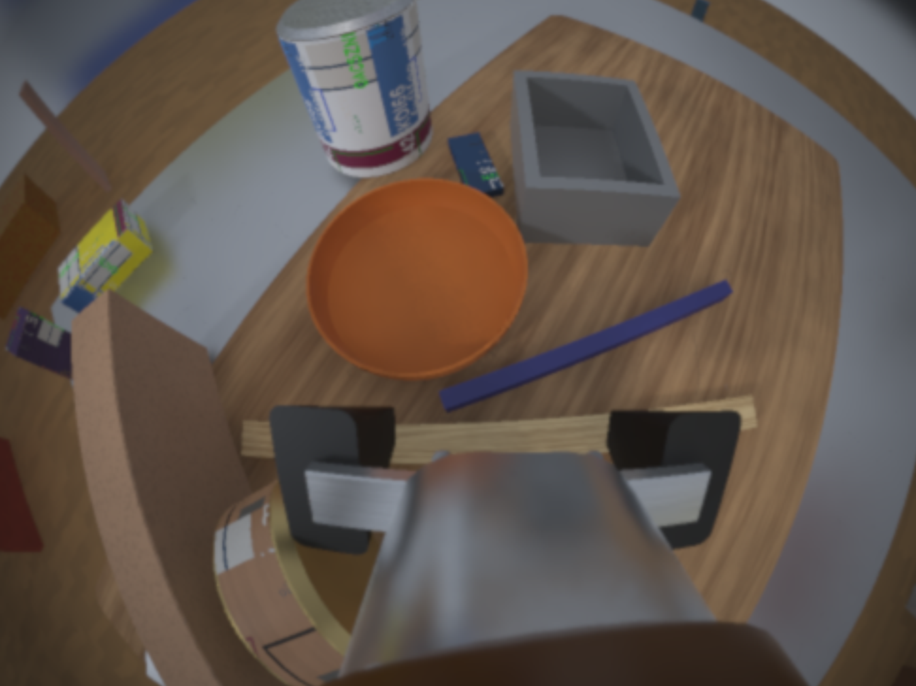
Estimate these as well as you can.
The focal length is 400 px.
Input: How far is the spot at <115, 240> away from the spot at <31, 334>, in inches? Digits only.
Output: 4
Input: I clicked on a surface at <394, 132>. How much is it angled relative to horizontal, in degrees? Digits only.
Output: 90
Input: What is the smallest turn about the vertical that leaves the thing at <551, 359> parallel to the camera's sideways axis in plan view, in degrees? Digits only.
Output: 19
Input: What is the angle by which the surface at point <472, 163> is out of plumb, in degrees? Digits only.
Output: 90
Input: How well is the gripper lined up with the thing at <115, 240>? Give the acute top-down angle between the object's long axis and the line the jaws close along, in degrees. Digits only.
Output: 44
